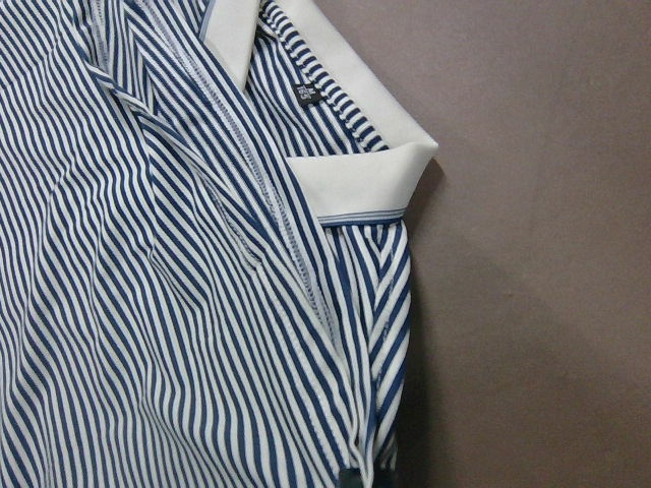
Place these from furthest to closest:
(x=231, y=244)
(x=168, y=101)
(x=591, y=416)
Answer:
(x=168, y=101)
(x=231, y=244)
(x=591, y=416)

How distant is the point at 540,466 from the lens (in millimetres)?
204

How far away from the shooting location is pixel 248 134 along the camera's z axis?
26.6cm

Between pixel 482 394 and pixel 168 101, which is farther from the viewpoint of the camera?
pixel 168 101

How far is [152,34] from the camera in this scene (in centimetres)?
30.8

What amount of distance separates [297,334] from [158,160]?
0.14 m

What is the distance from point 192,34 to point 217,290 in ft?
0.55

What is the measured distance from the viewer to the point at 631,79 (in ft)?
0.74

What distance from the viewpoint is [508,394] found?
215 millimetres

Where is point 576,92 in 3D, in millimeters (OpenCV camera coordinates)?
(124, -75, 233)

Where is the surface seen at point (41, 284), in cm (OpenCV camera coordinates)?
(-18.2, 2.7, 30.0)

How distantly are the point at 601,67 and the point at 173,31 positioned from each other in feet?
0.83

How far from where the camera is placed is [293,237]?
9.54 inches

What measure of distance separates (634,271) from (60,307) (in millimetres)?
316

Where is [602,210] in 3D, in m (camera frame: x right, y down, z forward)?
(0.128, -0.015, 0.218)

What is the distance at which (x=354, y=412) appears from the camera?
0.677 feet

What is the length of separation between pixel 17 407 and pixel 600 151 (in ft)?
1.17

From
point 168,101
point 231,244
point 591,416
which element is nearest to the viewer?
point 591,416

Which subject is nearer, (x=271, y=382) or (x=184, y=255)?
(x=271, y=382)

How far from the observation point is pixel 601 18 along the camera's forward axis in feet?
0.77

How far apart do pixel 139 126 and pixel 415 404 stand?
0.763ft

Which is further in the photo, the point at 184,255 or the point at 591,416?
the point at 184,255

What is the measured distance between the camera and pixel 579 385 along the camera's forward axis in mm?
206
